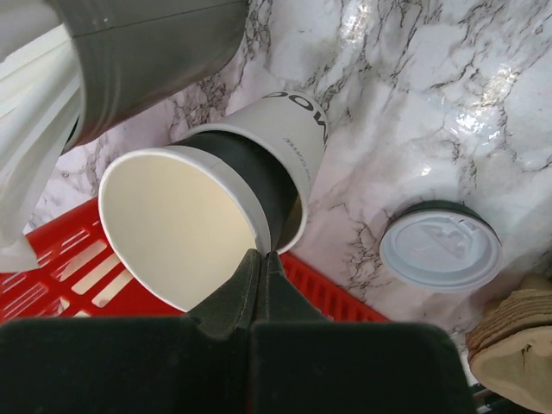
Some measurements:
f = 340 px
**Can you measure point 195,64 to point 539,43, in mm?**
About 206 millimetres

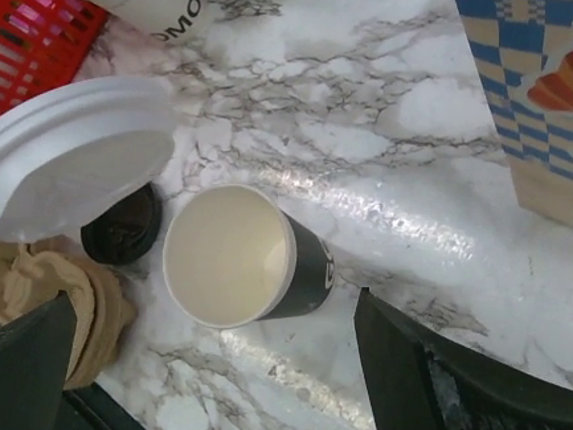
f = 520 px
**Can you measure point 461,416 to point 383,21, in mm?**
About 382 millimetres

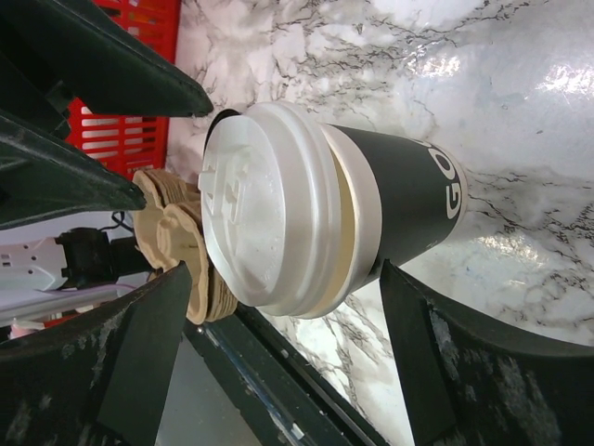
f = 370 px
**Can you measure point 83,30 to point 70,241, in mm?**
About 468 millimetres

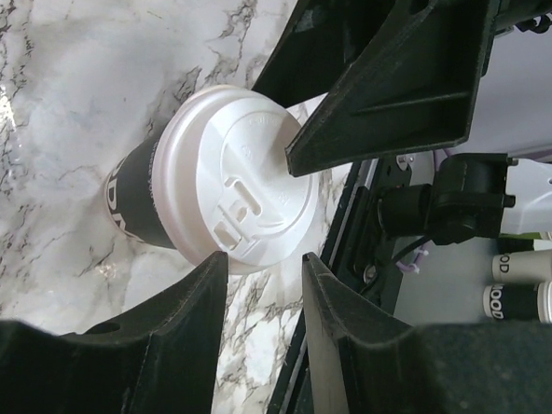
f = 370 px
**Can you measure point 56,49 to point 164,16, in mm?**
About 90 millimetres

